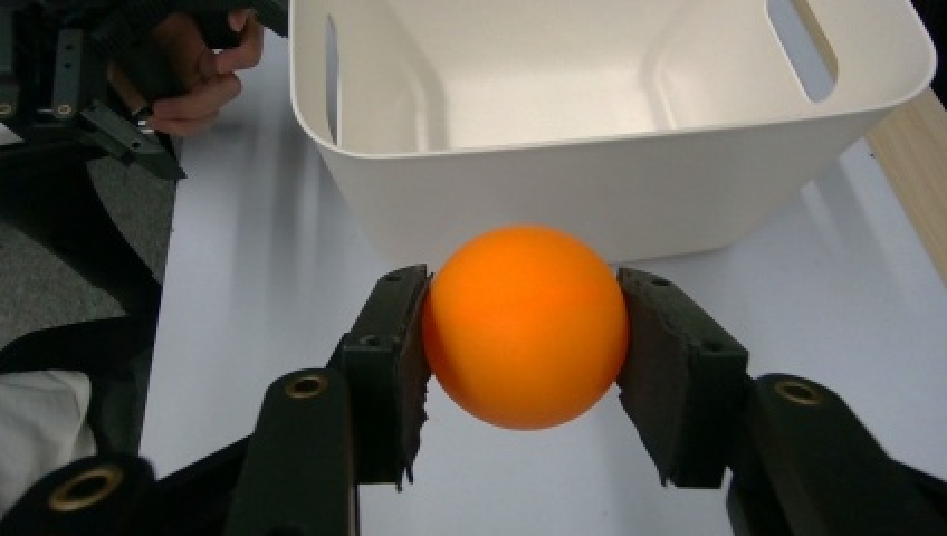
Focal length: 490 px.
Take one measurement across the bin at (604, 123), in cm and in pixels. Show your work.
Actual size ≈ 23.2 cm
Edges: (309, 134), (865, 134)
Size in pixels = 865 − 309 = 556 px
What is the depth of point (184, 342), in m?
0.302
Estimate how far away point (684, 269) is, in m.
0.320
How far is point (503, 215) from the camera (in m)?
0.232
